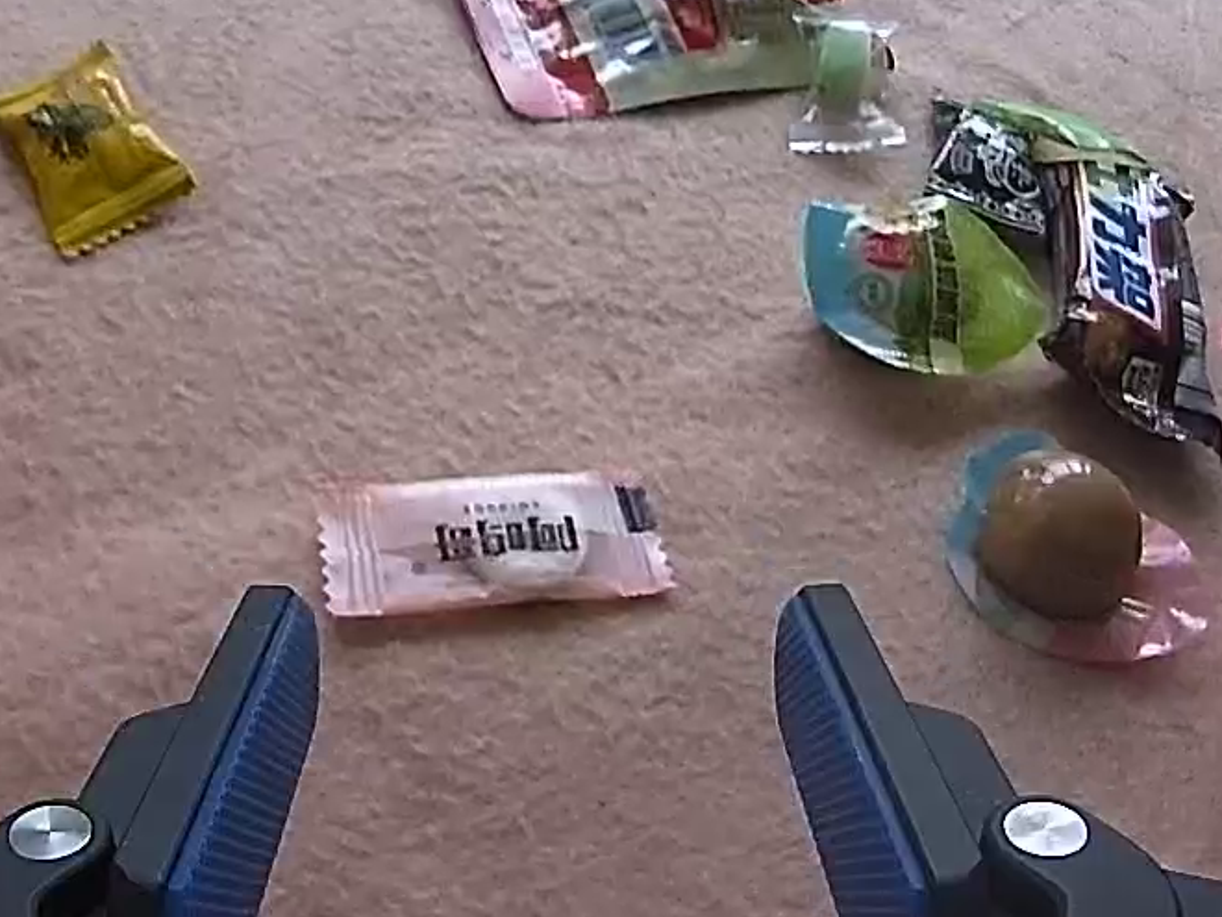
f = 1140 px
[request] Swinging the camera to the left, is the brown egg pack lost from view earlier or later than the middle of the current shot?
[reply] earlier
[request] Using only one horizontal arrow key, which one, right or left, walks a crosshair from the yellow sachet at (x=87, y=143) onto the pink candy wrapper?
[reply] right
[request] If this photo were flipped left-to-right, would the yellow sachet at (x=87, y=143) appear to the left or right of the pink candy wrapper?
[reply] right
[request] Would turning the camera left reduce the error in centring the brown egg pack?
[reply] no
